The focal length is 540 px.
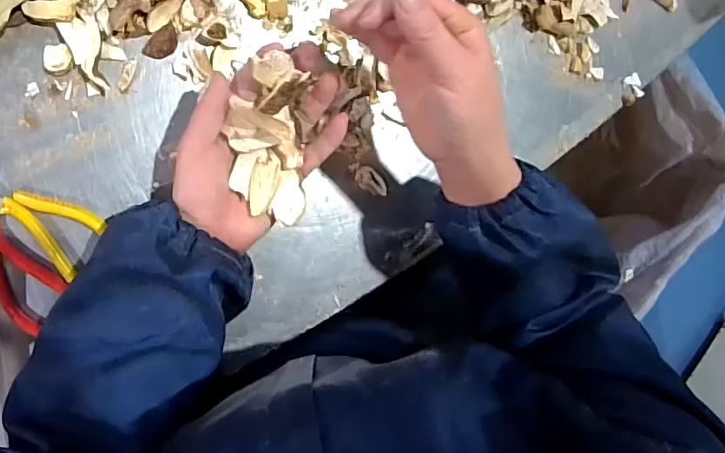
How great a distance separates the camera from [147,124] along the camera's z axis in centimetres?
35.6

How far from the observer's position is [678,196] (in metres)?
0.795

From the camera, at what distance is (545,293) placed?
38.0 cm

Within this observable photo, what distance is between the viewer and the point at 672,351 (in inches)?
74.69

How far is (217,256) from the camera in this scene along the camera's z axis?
313 millimetres

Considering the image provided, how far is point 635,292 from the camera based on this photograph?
0.611 m

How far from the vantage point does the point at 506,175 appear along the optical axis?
0.317m

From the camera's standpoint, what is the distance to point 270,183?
34.3 centimetres

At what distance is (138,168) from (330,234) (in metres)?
0.154

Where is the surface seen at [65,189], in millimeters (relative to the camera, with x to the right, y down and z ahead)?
(-212, -22, 343)

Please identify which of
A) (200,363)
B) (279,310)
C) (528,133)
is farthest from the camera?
(528,133)

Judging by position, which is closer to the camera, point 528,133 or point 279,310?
point 279,310

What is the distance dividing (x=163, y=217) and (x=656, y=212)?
32.81 inches

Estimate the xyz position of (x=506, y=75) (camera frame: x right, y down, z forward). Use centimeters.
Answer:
(13.5, -13.4, 46.6)

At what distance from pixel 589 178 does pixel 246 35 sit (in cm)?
75.8

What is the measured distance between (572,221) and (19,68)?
39.9 cm

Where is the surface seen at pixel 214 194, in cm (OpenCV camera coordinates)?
(-9.3, -1.9, 32.9)

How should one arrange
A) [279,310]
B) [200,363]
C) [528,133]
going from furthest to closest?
[528,133]
[279,310]
[200,363]

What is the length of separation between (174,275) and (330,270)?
5.96 inches

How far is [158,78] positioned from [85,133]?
67 mm

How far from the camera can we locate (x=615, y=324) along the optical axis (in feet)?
1.132
